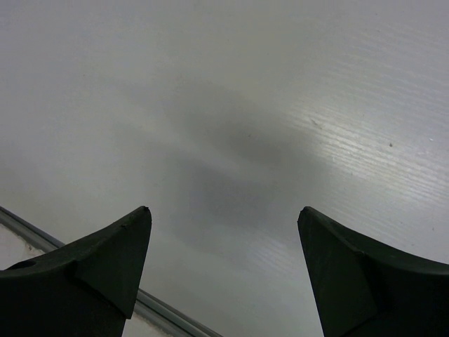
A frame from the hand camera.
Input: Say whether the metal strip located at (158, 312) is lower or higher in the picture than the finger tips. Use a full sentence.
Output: The metal strip located at (158, 312) is lower in the picture.
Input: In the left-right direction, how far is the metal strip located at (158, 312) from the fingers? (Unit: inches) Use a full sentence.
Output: I need to move sideways to line up with the metal strip located at (158, 312), and the move is 3 inches to the left.
